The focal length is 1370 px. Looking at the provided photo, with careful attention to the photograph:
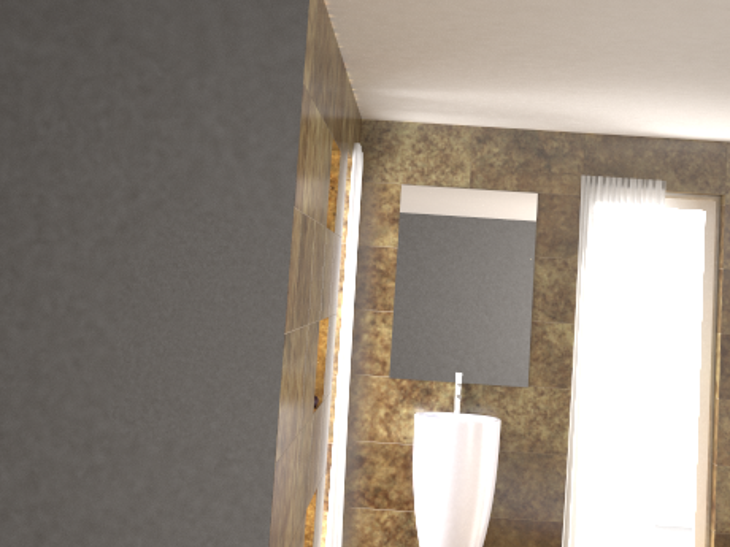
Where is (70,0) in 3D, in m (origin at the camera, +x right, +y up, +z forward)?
(-0.86, 0.80, 3.96)

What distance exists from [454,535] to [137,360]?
3719 mm

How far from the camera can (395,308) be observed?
773 centimetres

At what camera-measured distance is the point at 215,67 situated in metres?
3.94

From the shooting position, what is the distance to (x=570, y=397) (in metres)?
7.70

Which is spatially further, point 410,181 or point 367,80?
point 410,181

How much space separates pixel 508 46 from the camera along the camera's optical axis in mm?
5100

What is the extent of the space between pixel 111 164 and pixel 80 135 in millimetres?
125

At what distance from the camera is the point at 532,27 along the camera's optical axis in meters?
4.69

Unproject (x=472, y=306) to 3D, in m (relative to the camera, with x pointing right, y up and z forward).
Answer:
(0.60, -0.18, 7.72)

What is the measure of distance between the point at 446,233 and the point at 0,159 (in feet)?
13.3

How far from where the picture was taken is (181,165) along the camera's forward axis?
3.94m

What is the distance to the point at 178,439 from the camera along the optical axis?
3940 mm

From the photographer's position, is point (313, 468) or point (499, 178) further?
point (499, 178)

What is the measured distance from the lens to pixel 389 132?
25.4ft

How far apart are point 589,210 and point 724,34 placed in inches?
124

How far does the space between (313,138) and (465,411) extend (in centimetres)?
358

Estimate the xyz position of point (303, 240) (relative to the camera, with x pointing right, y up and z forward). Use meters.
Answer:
(-0.19, 0.11, 4.34)

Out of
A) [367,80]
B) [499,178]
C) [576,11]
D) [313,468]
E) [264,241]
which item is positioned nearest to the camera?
[264,241]

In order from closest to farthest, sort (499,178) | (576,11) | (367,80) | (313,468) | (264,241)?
(264,241), (576,11), (313,468), (367,80), (499,178)

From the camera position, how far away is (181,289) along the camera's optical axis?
12.9ft

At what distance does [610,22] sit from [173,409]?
1.91m

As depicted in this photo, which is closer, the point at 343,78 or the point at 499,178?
the point at 343,78
